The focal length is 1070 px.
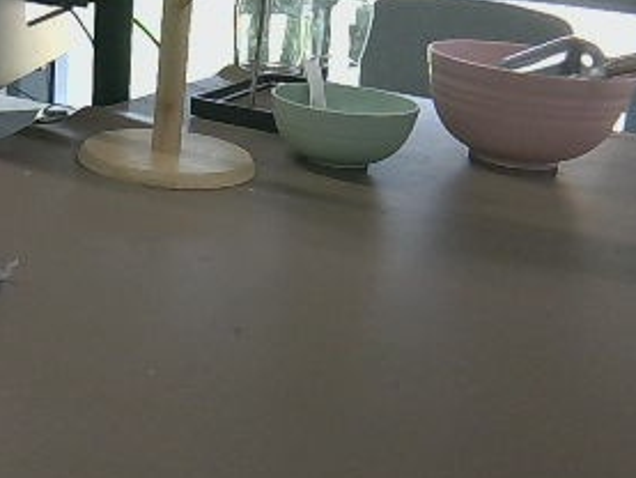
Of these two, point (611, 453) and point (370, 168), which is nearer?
point (611, 453)

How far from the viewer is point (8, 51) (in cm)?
99.4

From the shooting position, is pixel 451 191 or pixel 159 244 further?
pixel 451 191

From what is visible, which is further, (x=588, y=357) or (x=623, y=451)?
(x=588, y=357)

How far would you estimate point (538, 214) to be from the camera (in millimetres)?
885

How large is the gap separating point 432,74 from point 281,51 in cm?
21.6

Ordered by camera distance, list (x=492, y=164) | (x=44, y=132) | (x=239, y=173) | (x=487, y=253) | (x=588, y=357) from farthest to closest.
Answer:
(x=492, y=164) > (x=44, y=132) > (x=239, y=173) > (x=487, y=253) > (x=588, y=357)

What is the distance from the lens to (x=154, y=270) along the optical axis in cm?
66.1

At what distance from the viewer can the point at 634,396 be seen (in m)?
0.578

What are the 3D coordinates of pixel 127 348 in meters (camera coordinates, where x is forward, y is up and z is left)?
(0.550, -0.057, 0.100)

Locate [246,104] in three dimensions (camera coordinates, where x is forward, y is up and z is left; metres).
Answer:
(1.114, 0.141, 0.075)

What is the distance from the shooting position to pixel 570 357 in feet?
2.023

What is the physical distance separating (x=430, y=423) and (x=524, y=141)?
519mm

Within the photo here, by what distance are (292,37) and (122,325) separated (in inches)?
25.93

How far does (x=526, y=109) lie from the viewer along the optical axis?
38.12 inches

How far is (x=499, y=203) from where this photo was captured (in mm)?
901

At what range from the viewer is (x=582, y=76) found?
3.310 ft

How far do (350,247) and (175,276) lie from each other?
0.145 meters

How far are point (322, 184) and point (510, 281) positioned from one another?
22.2cm

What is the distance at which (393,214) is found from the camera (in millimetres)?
836

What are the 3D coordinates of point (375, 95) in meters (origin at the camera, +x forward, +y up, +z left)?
(1.018, 0.135, -0.053)

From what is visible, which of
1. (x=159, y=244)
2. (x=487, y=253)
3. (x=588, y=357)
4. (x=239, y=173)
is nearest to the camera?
(x=588, y=357)

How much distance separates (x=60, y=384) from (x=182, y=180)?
354 millimetres
